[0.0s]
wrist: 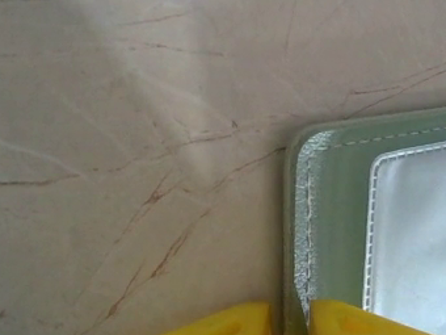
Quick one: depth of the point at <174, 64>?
76 mm

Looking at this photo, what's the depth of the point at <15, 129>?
70 mm

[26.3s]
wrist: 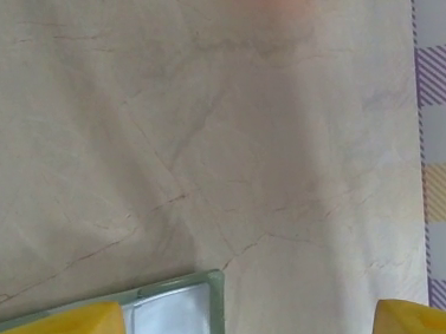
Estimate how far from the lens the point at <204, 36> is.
257 mm

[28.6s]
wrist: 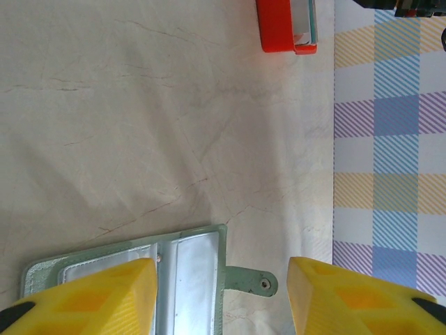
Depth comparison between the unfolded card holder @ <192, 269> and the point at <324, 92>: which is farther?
The point at <324, 92>

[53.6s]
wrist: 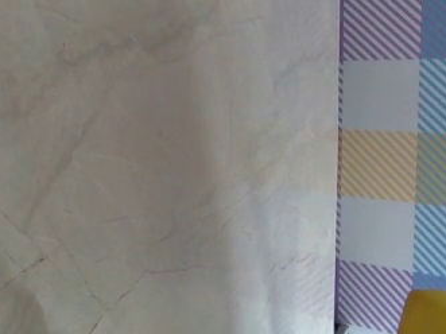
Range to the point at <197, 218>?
336 mm

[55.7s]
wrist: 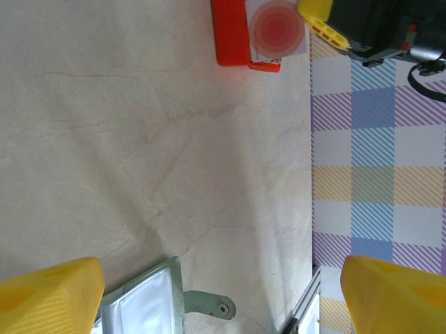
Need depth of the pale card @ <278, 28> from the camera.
268 mm

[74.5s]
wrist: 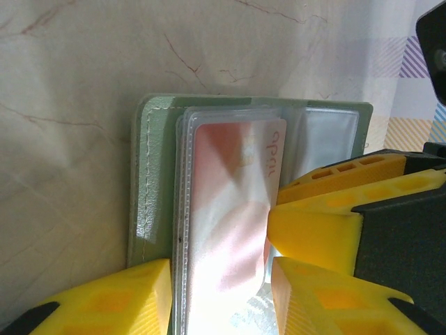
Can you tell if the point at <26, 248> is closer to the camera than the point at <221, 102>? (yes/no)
Yes

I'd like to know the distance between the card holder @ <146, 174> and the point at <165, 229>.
21 mm

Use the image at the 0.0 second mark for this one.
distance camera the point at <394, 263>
102 mm

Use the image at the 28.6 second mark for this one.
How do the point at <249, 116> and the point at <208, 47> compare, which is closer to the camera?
The point at <208, 47>

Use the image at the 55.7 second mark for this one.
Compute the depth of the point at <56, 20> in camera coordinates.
158 mm

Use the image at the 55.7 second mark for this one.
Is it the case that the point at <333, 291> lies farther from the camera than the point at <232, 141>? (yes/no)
Yes

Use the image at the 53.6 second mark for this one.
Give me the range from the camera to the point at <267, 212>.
447 mm

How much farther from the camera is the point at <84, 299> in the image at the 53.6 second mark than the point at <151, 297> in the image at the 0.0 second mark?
155 mm

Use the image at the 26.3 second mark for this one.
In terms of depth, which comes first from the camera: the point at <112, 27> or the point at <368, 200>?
The point at <112, 27>

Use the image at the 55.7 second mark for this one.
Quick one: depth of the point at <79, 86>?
170 mm

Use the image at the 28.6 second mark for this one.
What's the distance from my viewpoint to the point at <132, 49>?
170 mm

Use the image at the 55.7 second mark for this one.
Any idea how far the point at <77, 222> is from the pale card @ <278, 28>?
247 mm

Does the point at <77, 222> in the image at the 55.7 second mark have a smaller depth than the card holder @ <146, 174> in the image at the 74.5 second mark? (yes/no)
No

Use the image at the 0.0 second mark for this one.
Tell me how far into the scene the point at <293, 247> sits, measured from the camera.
91 mm

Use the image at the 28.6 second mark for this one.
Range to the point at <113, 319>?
58 mm

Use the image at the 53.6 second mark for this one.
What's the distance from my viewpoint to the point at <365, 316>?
756 mm

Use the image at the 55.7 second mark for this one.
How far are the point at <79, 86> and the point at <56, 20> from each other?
37 mm

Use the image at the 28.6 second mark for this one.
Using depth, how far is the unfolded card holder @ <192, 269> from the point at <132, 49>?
158 mm

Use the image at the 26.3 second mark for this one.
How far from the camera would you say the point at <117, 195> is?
206 mm

